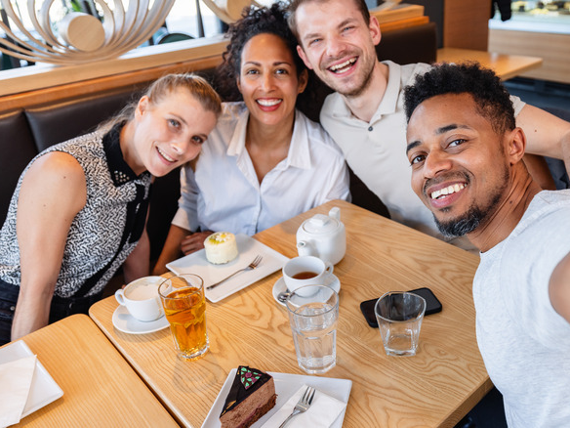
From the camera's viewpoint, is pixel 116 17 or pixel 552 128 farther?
pixel 116 17

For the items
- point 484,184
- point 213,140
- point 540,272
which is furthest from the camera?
point 213,140

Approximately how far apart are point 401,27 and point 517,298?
8.70 feet

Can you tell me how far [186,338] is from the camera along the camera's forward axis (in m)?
1.10

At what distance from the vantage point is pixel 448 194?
1017 millimetres

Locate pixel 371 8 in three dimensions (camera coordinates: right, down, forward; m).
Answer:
(0.62, -1.46, 3.42)

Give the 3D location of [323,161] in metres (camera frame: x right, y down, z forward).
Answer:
(0.16, -0.22, 2.01)

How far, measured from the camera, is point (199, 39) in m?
2.55

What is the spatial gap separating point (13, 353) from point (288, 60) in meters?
1.36

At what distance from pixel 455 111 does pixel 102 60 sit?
5.44 ft

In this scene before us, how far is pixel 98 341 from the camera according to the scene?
1201mm

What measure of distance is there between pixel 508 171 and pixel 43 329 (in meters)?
1.17

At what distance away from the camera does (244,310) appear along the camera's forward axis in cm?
127

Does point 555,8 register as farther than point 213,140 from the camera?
Yes

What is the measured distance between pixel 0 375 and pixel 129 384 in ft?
0.92

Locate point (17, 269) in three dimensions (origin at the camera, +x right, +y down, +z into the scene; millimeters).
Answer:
(-885, 183, 1656)

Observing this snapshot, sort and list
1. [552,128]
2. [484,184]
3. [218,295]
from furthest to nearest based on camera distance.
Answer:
[552,128] → [218,295] → [484,184]

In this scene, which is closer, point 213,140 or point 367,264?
point 367,264

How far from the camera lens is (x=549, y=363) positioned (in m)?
0.74

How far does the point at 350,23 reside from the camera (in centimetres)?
185

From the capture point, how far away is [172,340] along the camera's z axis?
3.85 feet

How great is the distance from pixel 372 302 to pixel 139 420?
1.93 ft

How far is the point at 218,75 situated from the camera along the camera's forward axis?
2220mm
